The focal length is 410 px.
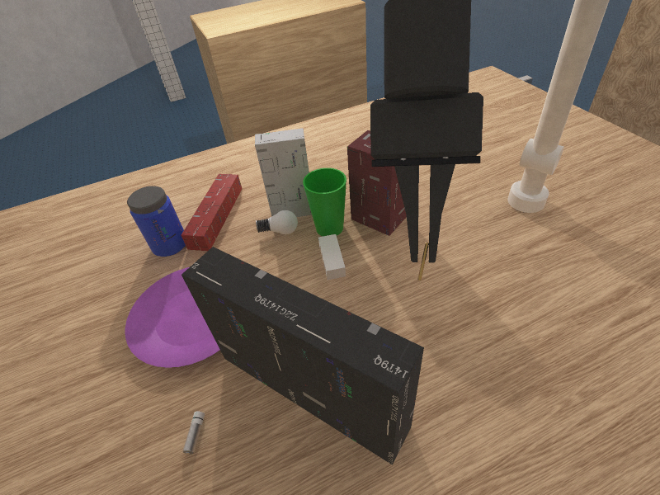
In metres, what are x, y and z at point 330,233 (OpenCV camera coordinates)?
(0.001, -0.026, 0.774)

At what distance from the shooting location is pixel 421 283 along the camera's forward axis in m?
0.686

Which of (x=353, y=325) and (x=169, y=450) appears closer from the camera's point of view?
(x=353, y=325)

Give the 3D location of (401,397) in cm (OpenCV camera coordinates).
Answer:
(6.5, 13.7, 37.2)

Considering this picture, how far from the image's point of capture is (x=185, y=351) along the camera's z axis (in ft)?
2.030

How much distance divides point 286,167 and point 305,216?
124 millimetres

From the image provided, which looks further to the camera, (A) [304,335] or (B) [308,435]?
(B) [308,435]

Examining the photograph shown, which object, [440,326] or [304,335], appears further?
[440,326]

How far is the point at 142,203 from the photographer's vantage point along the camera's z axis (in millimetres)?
701

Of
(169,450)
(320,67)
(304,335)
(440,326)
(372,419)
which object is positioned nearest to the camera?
(304,335)

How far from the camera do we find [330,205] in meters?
0.717

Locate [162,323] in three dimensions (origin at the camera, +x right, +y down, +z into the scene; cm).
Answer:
(-27.3, 12.5, 66.5)

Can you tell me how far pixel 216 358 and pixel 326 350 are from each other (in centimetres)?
29.1

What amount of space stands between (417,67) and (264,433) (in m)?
0.467

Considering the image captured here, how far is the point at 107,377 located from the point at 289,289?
362 mm

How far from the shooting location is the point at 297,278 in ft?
2.348

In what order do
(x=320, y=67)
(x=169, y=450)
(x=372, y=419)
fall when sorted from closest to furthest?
(x=372, y=419), (x=169, y=450), (x=320, y=67)

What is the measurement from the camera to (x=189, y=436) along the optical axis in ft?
1.714

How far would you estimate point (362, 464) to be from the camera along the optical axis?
497 millimetres

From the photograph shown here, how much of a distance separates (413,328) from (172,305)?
0.402 m

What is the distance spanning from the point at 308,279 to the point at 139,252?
349mm

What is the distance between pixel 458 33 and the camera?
303 millimetres

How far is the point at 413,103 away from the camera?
1.073ft
